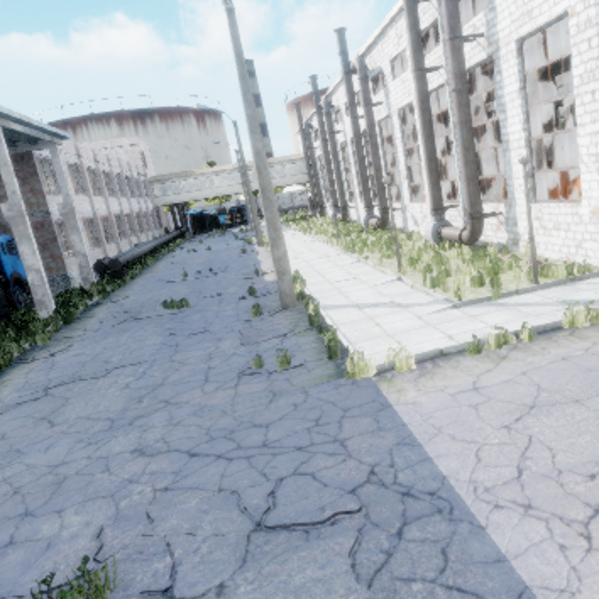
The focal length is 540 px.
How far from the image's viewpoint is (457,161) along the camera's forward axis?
22.8 metres

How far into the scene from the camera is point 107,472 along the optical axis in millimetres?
8147

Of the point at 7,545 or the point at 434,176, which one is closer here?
the point at 7,545

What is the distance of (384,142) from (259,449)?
1172 inches

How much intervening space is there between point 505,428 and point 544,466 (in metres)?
1.02

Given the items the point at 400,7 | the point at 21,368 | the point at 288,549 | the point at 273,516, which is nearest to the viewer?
the point at 288,549

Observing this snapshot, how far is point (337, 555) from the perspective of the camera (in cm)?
507

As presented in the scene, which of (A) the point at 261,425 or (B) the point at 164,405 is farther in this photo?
(B) the point at 164,405

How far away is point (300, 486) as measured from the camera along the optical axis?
6535mm

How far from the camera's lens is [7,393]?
13.6m

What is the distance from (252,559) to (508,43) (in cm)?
1739

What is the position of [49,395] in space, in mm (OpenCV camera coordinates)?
(-5348, 2109, 12758)

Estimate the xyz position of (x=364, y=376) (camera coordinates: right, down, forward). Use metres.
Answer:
(1.23, 1.39, 9.67)

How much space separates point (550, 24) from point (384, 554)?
1550cm

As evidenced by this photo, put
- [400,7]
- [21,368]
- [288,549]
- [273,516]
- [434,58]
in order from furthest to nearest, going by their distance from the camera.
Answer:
[400,7] → [434,58] → [21,368] → [273,516] → [288,549]

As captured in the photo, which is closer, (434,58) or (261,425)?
(261,425)

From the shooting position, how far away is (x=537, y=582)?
165 inches

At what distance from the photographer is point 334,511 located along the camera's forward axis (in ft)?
18.9

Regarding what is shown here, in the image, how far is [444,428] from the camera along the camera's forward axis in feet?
23.4

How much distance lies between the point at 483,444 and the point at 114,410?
717cm

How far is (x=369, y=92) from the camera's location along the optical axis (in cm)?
3163

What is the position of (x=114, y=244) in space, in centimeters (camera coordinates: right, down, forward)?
(-1368, -416, 4367)

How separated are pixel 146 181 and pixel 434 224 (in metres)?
49.1
